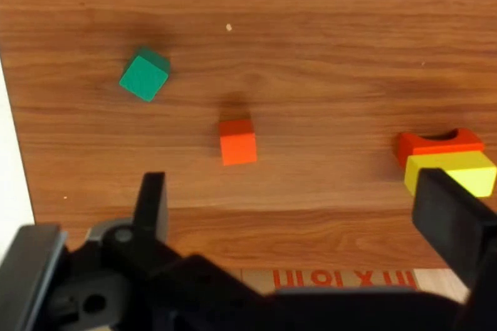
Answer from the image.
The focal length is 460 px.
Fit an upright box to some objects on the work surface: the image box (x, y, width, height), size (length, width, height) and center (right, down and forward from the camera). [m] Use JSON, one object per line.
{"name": "green cube", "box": [119, 48, 51, 53], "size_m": [0.032, 0.030, 0.030], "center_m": [-0.082, -0.076, 0.361]}
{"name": "orange cube", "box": [219, 119, 39, 47], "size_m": [0.030, 0.027, 0.032], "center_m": [-0.010, -0.022, 0.402]}

